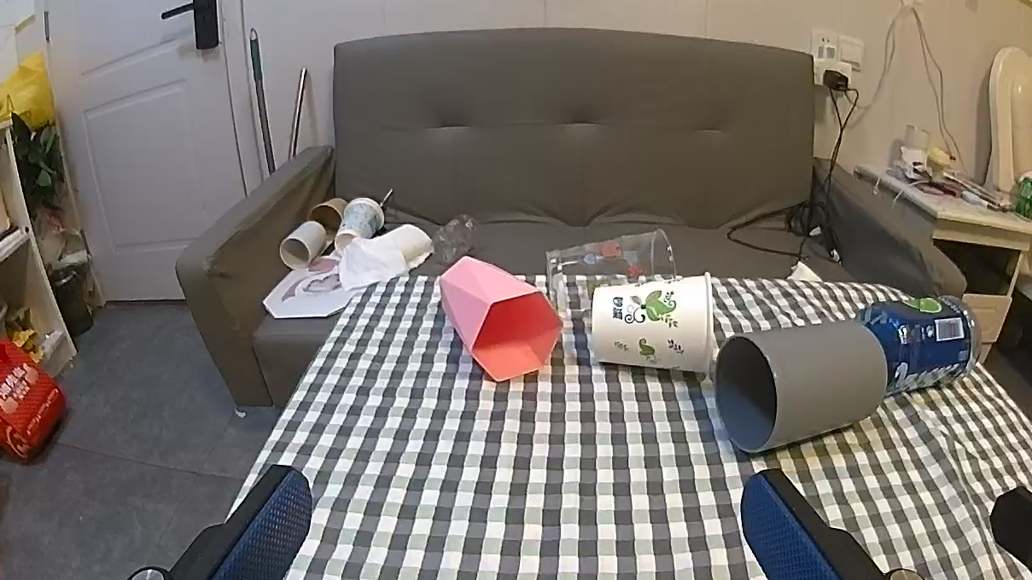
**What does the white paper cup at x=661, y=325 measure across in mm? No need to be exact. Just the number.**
57

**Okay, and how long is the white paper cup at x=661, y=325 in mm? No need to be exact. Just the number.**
82

